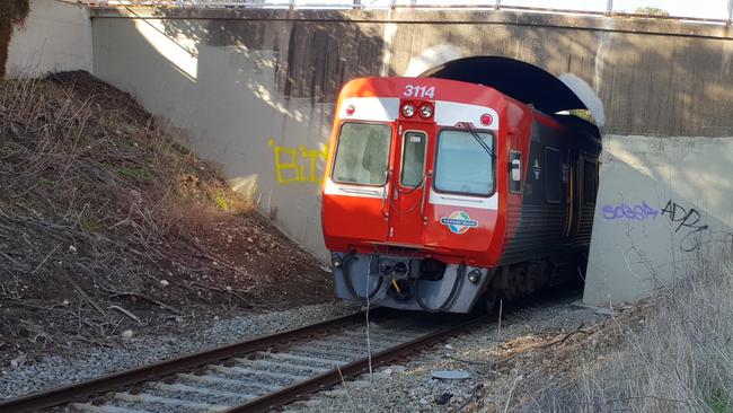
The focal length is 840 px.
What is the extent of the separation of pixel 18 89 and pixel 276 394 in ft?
29.2

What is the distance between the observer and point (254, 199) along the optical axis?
1571cm

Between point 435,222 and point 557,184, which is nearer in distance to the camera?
point 435,222

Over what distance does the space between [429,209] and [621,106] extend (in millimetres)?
4880

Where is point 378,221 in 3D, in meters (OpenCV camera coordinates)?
(0.15, 0.20, 10.87)

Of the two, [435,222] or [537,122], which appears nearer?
[435,222]

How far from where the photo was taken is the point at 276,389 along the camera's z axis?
24.1ft

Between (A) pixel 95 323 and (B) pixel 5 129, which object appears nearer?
(A) pixel 95 323

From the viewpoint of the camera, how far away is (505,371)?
27.4 feet

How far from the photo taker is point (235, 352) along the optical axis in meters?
8.65

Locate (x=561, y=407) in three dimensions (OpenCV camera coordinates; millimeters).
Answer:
(1240, 1283, 5367)

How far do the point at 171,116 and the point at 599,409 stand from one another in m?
12.8

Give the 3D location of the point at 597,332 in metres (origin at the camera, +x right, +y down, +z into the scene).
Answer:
(2.65, 1.44, 9.66)

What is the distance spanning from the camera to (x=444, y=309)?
10.9m

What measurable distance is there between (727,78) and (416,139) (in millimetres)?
5682

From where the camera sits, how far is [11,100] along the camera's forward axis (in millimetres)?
13070

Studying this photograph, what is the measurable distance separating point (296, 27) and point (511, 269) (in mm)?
6272

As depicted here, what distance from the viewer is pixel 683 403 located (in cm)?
470

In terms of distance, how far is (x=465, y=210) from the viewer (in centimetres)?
1066

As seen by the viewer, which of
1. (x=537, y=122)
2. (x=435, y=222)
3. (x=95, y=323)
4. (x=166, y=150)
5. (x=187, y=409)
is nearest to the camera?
(x=187, y=409)

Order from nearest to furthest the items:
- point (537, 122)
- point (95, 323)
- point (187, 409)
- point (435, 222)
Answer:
point (187, 409) → point (95, 323) → point (435, 222) → point (537, 122)

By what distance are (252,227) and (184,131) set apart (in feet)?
9.26

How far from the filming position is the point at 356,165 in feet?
36.5
